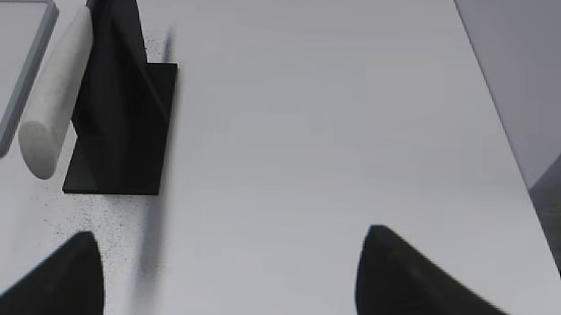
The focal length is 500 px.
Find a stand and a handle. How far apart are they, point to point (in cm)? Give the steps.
Stand: pixel (124, 92), depth ≈ 40.8 cm
Handle: pixel (55, 107), depth ≈ 27.1 cm
Gap across the image ≈ 2.8 cm
Depth gap = 40.8 - 27.1 = 13.7 cm
Total distance = sqrt(gap across the image^2 + depth gap^2) = sqrt(2.8^2 + 13.7^2) = 14.0 cm
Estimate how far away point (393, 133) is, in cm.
45.6
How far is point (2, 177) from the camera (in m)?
0.425
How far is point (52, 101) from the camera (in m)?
0.271
